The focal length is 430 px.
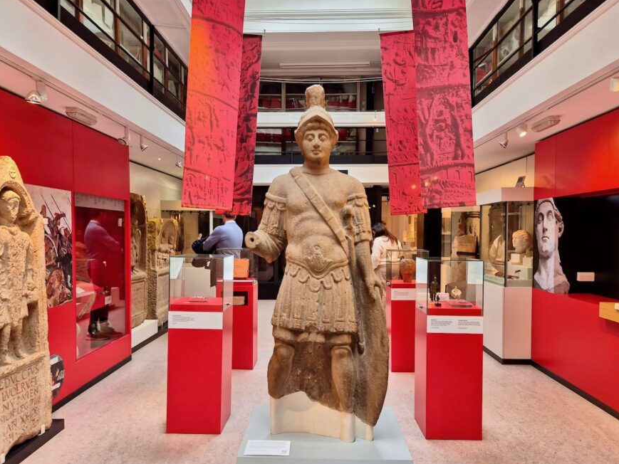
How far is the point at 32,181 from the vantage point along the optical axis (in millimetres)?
4061

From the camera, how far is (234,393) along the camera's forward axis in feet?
15.9

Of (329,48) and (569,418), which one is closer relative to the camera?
(569,418)

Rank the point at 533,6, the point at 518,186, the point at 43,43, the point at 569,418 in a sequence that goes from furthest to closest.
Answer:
the point at 518,186
the point at 533,6
the point at 569,418
the point at 43,43

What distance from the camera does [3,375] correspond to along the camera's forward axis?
313 centimetres

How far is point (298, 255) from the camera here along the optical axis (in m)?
2.67

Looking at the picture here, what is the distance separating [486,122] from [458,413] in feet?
13.6

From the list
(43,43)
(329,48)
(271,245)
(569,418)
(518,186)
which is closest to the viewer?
(271,245)

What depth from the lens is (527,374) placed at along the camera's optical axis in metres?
5.62

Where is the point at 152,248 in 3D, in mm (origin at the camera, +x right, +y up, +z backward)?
(-2822, -307, -7633)

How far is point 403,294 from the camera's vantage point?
5679 mm

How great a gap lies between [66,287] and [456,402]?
409cm

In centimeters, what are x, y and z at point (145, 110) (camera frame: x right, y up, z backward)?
(-217, 161, -568)

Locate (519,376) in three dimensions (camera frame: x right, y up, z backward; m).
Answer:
(2.77, -1.90, -5.56)

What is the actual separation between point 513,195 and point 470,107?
291 cm

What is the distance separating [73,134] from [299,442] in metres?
4.07

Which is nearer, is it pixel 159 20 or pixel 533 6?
pixel 533 6

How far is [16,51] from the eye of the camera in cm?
310

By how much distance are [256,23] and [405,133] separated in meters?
4.91

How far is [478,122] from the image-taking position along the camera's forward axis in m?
6.52

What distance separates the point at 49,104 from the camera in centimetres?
420

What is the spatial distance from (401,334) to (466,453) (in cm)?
225
